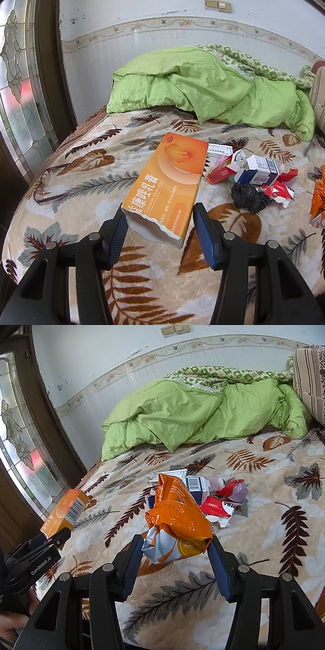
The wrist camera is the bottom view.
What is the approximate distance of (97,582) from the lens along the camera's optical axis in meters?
0.064

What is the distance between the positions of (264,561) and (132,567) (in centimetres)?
21.1

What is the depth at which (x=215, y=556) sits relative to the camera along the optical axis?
0.090 metres

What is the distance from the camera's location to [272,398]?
0.451 metres

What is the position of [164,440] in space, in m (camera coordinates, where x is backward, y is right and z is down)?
(-0.612, 0.008, -0.196)

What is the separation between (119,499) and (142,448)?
35.3 cm

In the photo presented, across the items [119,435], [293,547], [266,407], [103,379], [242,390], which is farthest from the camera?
[103,379]

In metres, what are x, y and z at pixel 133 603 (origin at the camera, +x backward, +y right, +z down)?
(-0.202, -0.054, 0.192)

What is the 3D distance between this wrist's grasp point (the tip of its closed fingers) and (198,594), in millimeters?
133

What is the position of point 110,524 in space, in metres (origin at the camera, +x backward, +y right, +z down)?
(-0.393, -0.143, 0.098)

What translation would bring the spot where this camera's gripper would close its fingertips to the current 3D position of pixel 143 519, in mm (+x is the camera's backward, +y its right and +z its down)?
(-244, -58, 32)

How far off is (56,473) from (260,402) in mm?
1280

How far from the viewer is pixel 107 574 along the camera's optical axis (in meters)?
0.071

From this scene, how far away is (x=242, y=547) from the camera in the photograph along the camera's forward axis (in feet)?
0.716

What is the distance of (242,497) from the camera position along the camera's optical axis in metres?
0.284

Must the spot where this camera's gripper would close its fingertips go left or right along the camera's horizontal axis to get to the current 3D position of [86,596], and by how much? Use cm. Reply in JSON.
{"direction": "left", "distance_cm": 5.7}

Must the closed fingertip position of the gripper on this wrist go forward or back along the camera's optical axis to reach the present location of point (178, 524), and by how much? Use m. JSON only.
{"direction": "back", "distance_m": 0.022}

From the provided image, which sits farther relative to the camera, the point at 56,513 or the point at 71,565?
the point at 71,565

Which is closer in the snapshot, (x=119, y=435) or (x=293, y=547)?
(x=293, y=547)

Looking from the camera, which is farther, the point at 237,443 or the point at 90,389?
the point at 90,389

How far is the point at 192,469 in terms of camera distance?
477 mm

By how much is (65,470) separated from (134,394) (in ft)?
2.433

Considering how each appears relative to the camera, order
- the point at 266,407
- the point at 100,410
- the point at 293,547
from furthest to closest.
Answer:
the point at 100,410 > the point at 266,407 > the point at 293,547

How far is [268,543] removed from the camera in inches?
7.87

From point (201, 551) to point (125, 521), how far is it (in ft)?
1.004

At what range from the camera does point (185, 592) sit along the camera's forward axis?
0.193 metres

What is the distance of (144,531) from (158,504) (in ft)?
0.751
